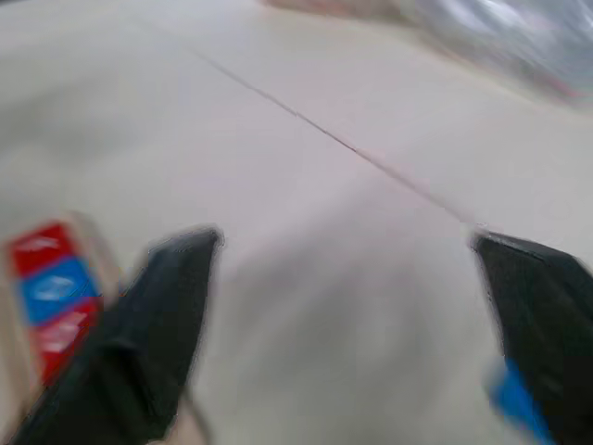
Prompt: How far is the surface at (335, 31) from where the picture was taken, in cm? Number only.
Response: 35

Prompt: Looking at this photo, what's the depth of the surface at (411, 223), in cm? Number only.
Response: 19

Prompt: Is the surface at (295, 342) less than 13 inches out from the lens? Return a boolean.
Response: true

